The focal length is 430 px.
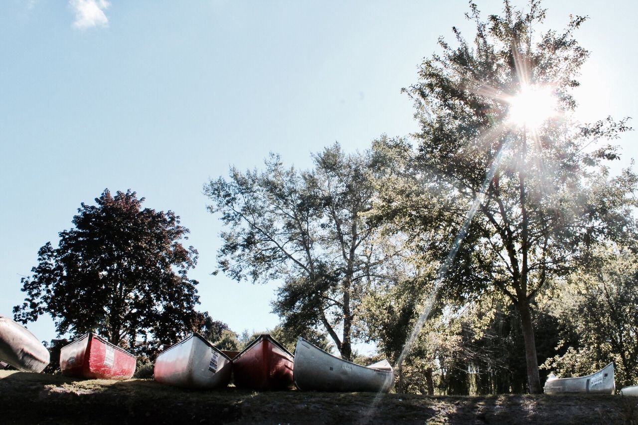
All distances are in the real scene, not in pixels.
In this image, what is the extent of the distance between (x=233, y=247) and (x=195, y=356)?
15409mm

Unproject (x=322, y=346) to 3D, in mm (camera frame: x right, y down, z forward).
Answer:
(246, 8830, 28328)

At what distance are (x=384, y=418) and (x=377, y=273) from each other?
16.8 metres

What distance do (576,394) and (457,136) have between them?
29.6 ft

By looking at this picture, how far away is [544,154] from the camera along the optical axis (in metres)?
15.3

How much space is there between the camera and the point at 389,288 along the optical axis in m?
22.3

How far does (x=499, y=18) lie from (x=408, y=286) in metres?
11.1

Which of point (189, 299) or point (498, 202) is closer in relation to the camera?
point (498, 202)

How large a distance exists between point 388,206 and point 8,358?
1329 centimetres

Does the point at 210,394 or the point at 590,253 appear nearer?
the point at 210,394

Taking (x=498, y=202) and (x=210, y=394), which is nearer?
(x=210, y=394)

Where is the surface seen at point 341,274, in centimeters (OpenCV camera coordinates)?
(129, 363, 2505)

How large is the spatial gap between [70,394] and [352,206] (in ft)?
65.0

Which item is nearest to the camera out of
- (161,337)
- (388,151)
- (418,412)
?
(418,412)

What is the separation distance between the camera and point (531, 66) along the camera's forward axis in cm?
1627

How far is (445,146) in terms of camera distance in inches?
636

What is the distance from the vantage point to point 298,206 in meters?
27.4

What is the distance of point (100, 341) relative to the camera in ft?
46.2

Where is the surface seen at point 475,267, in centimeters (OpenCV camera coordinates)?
(538, 190, 1480)

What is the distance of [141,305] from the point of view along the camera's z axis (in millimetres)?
24016

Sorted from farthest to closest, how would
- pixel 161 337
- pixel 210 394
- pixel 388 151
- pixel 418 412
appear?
pixel 161 337 → pixel 388 151 → pixel 210 394 → pixel 418 412

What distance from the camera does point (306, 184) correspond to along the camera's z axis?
28.7 metres

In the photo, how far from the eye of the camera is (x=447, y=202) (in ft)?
52.7
